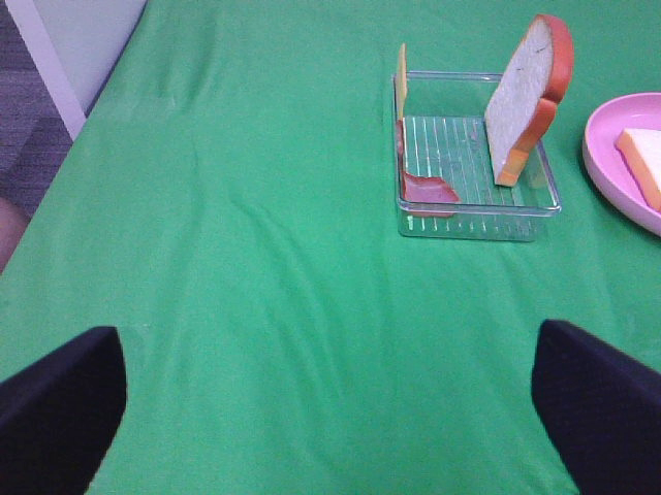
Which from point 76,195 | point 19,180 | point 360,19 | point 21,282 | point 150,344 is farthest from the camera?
point 19,180

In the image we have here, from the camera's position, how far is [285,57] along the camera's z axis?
641 millimetres

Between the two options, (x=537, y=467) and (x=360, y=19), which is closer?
(x=537, y=467)

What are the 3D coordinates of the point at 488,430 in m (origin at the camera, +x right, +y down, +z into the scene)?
(0.109, 0.141, 0.351)

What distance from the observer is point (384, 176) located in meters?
0.51

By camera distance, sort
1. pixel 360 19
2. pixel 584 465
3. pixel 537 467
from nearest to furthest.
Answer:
1. pixel 584 465
2. pixel 537 467
3. pixel 360 19

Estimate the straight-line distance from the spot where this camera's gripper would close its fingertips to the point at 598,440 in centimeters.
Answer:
5.7

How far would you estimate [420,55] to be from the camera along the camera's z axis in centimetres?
64.9

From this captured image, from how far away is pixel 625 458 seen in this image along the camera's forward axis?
0.292ft

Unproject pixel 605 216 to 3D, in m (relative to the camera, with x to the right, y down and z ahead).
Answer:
(0.258, -0.008, 0.478)

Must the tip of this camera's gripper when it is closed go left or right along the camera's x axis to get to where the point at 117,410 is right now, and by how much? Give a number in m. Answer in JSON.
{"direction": "left", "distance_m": 0.048}

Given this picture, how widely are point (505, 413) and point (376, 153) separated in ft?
0.91

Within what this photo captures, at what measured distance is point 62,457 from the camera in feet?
0.31

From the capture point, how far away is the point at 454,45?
2.173 ft

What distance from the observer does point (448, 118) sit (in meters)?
0.57

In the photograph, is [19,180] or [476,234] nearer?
[476,234]

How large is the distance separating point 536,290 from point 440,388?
0.12 m

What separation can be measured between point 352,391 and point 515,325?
141mm

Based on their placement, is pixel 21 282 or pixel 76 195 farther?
pixel 76 195

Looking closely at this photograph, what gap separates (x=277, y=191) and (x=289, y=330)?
151mm

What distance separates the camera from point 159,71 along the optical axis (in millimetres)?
616

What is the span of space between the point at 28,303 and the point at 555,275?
43.1 cm

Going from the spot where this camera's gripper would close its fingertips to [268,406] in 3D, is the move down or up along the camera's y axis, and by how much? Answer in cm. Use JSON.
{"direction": "down", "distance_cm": 9.6}

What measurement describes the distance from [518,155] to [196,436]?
0.36 metres

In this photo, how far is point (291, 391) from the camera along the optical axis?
0.37 m

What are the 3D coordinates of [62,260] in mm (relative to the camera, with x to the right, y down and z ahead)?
(-226, 30, 436)

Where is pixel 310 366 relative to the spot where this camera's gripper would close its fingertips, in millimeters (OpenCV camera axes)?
(-13, 74, 258)
